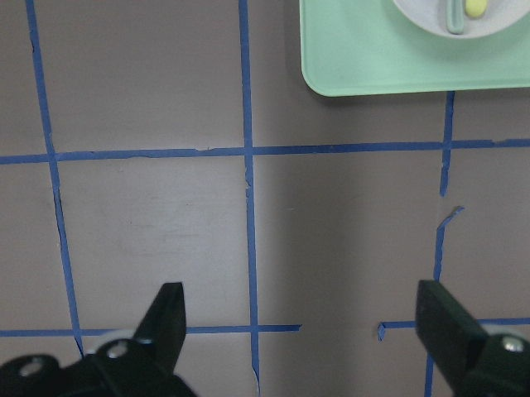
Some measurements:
right of the claw: the plate located at (426, 12)? Yes or no?
=> Yes.
Report the distance the plate located at (426, 12) lies ahead of the fingertips along the gripper's heading. A rough figure will do.
=> Around 32 centimeters.
